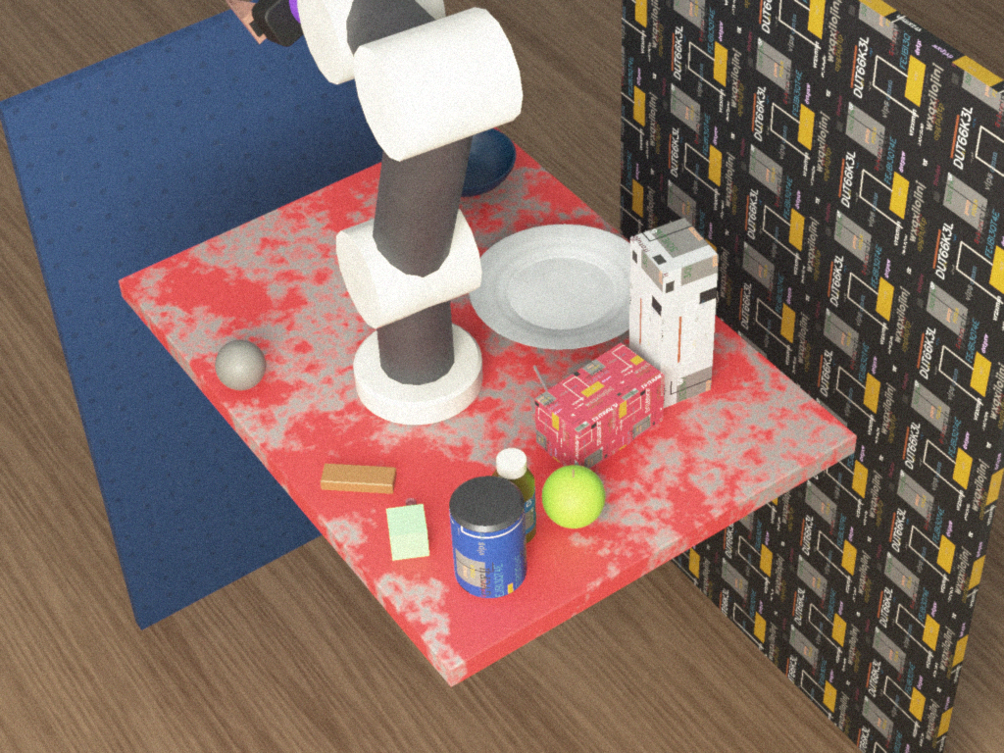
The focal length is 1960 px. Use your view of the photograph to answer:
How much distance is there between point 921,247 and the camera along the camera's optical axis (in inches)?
89.12

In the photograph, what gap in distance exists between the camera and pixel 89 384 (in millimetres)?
2764

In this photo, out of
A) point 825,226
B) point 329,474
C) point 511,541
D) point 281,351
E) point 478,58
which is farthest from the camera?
point 825,226

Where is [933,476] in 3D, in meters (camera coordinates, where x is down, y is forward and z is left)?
(0.126, 2.447, -0.540)

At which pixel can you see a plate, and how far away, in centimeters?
[556, 286], 229.1 centimeters

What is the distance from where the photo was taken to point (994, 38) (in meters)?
4.20

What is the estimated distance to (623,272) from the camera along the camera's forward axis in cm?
229.6

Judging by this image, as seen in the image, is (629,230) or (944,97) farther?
(629,230)

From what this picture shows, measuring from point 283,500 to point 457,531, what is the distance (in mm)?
1287

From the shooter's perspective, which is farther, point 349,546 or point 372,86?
point 349,546

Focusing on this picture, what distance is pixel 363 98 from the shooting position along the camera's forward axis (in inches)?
71.26

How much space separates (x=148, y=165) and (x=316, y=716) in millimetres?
922

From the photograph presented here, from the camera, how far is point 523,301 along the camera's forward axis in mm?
2275

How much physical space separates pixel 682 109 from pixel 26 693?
138.6 cm

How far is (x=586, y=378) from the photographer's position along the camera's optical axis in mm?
2084

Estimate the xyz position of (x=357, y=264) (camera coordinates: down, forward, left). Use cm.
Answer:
(-11.6, 202.9, 15.0)

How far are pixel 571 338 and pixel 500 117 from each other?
0.48m

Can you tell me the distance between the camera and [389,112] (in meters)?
1.76
